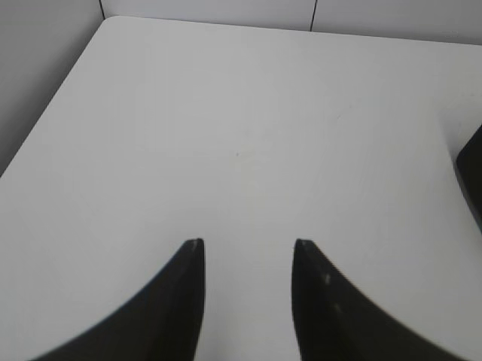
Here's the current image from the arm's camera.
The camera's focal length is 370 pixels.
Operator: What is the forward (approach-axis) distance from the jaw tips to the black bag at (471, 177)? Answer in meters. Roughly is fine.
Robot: Roughly 0.27m.
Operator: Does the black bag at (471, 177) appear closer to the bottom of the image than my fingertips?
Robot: No.
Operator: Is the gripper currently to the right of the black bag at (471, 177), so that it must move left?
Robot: no
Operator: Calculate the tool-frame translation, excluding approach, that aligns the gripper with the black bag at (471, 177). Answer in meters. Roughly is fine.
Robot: Right by 0.24m / down by 0.08m.
